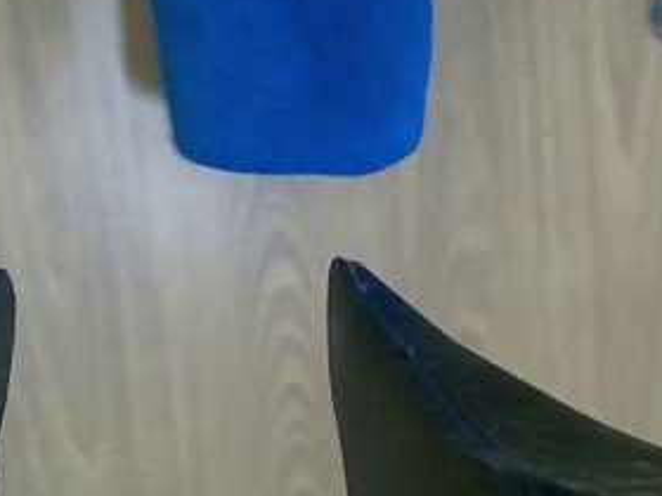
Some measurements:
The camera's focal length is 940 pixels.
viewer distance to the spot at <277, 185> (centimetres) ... 30.9
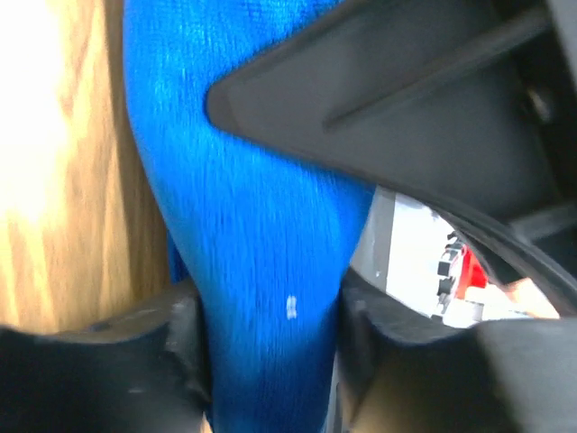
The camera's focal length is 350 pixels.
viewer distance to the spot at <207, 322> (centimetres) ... 10.5
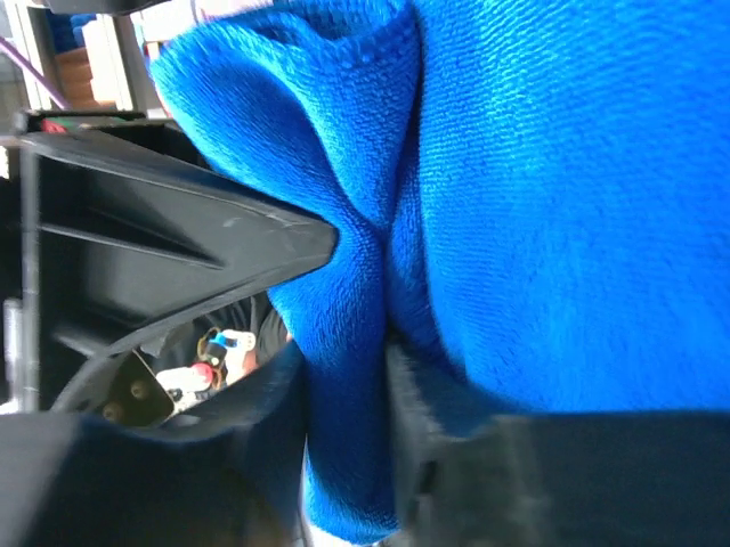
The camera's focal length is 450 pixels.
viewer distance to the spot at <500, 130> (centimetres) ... 7.7
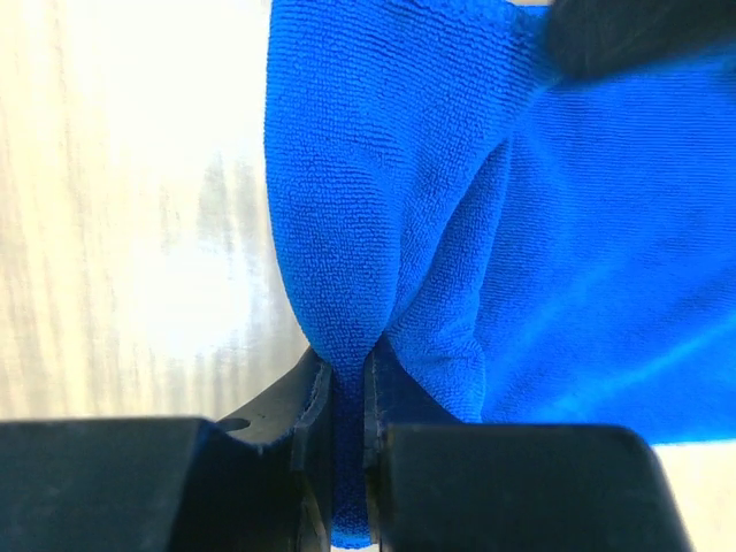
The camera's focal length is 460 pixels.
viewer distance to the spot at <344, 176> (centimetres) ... 11.9
